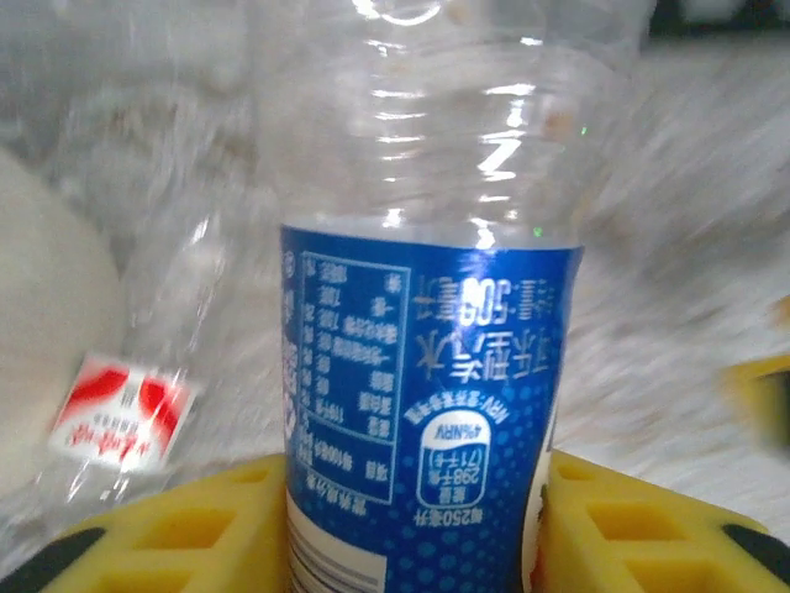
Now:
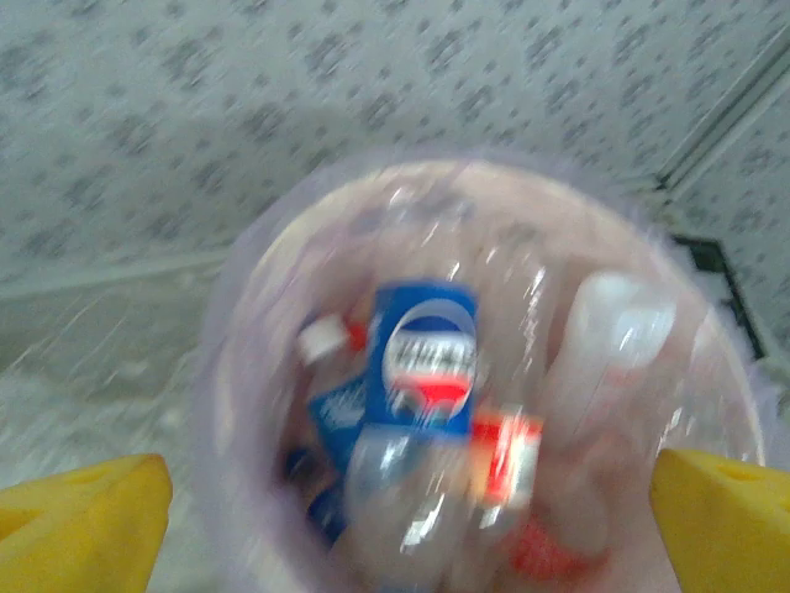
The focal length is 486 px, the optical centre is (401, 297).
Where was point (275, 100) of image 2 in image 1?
out of view
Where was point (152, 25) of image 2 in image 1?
out of view
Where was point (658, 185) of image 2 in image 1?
out of view
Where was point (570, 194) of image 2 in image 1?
out of view
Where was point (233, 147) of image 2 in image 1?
out of view
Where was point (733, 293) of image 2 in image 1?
out of view
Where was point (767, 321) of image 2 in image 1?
out of view
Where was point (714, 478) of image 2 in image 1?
on the gripper
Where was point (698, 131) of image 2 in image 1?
out of view
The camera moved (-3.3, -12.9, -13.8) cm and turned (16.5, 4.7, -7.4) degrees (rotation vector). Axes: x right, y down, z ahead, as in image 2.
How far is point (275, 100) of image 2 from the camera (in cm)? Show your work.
Match in image 1: out of view, so can't triangulate
Depth by eye ≈ 44.6 cm
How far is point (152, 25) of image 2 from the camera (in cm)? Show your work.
Match in image 1: out of view, so can't triangulate
Depth by eye ≈ 35.4 cm
